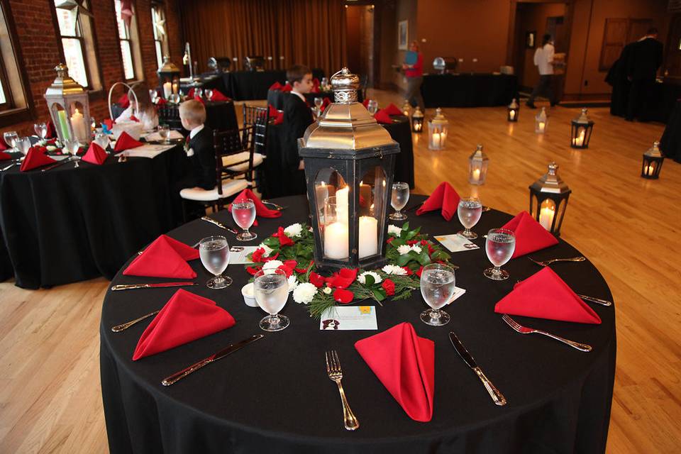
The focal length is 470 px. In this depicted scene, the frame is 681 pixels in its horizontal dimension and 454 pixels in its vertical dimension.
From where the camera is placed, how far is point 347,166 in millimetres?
1225

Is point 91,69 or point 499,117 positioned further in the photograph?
point 499,117

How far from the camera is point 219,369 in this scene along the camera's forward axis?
3.54ft

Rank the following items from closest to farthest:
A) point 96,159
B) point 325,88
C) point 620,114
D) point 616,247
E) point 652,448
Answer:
point 652,448 → point 96,159 → point 616,247 → point 325,88 → point 620,114

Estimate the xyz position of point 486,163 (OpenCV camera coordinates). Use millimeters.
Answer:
(1543, -672, 4945)

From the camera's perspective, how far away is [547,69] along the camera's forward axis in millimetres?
10000

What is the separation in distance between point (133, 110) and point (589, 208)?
4.41m

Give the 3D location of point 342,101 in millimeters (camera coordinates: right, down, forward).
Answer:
(7, -341, 1271)

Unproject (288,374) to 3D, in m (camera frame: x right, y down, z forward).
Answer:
(-0.12, 0.33, 1.06)

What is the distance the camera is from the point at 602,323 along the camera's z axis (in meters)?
1.22

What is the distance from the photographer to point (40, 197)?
2855 mm

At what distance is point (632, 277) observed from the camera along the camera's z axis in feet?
10.2

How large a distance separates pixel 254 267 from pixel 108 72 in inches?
323

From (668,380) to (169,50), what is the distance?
13391 millimetres

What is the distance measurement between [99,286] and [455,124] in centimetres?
730

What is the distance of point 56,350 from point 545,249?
2.42m

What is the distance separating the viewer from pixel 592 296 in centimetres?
134

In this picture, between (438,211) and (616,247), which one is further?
(616,247)

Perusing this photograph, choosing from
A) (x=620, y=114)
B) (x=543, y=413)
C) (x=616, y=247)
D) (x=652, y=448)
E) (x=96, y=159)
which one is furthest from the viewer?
(x=620, y=114)

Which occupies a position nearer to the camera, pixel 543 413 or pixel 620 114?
pixel 543 413

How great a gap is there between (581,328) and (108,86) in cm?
880

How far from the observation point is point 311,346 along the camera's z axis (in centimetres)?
115

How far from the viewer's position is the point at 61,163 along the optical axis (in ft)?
9.86
